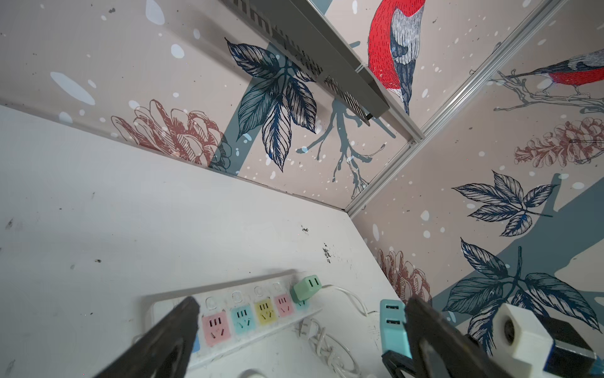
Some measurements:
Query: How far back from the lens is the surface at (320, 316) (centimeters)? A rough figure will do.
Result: That's 45 cm.
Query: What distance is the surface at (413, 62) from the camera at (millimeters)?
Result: 640 mm.
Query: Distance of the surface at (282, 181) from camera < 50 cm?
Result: no
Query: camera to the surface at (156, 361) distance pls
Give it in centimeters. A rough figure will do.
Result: That's 7 cm.
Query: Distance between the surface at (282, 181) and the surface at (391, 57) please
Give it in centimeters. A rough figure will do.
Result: It comes to 48 cm.
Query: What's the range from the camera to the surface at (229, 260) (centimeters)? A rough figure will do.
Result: About 41 cm.
